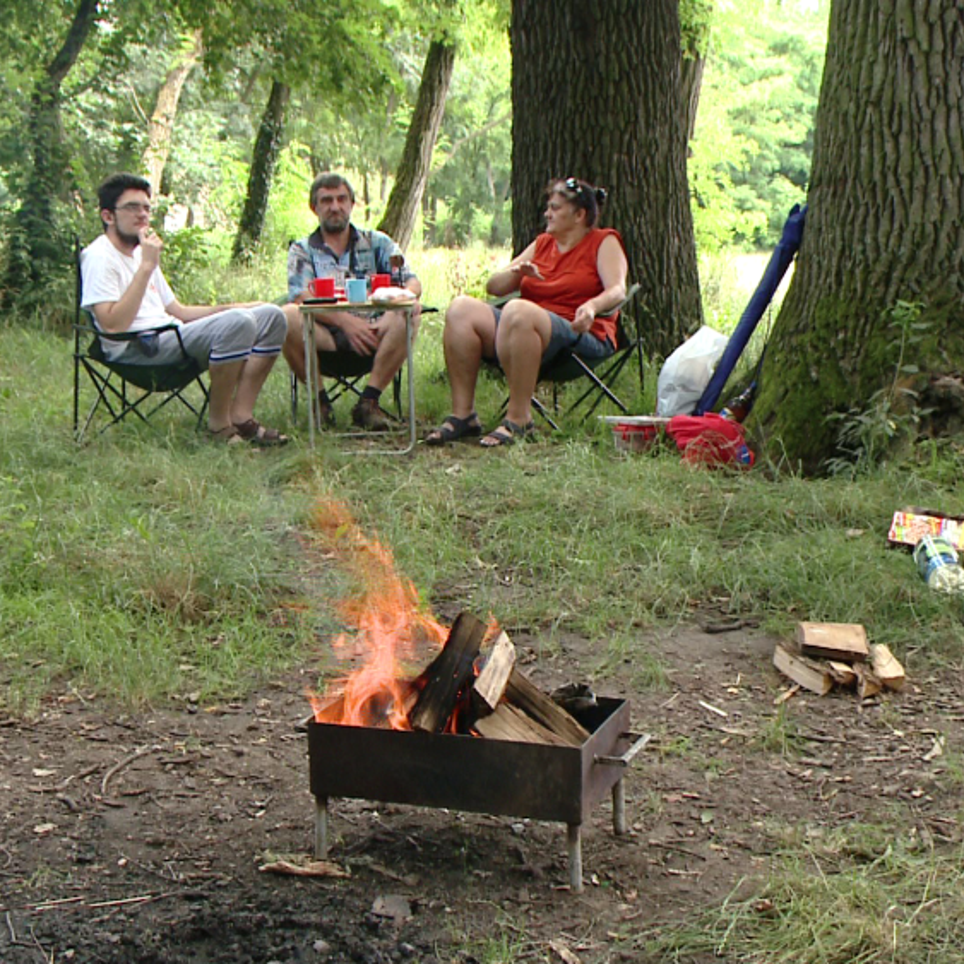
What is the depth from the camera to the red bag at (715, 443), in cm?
558.2
